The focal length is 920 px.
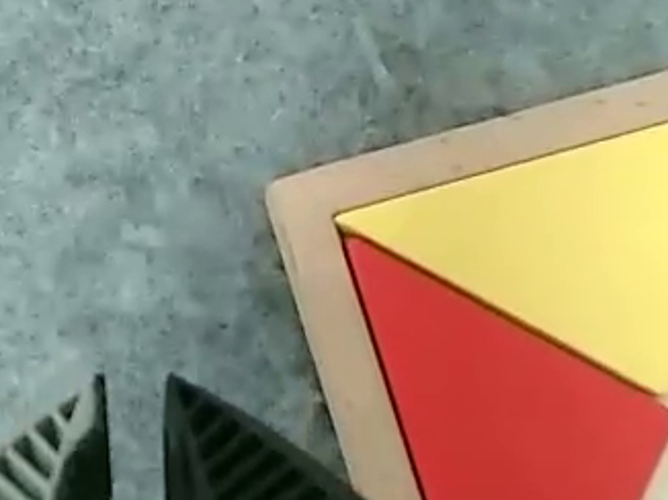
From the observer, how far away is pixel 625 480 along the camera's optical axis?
0.174m

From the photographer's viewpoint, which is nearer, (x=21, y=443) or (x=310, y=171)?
(x=21, y=443)

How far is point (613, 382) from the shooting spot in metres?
0.177

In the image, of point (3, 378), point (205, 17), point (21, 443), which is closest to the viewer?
point (21, 443)

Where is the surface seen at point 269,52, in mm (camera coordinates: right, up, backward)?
(-13, 40, -189)

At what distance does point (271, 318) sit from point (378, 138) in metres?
0.042

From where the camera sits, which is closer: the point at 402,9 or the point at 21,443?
the point at 21,443

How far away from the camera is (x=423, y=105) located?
0.192m

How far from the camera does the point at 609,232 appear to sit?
0.185 meters

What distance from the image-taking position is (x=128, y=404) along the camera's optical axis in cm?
16.9

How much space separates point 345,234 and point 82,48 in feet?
0.213

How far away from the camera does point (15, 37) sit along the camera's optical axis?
0.182 m

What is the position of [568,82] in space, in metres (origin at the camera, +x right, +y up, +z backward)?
(0.047, 0.034, -0.197)

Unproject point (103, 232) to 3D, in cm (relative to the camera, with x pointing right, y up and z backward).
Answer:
(-4.5, 0.4, -17.6)

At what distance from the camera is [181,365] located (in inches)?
6.79

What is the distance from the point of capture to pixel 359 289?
0.576ft

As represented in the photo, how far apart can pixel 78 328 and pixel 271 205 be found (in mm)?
44

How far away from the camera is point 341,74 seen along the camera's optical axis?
0.625ft

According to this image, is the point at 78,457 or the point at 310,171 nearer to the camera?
the point at 78,457

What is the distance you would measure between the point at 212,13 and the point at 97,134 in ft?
0.114

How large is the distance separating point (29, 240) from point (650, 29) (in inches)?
5.24

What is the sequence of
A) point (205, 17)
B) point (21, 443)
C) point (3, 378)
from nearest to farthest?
1. point (21, 443)
2. point (3, 378)
3. point (205, 17)
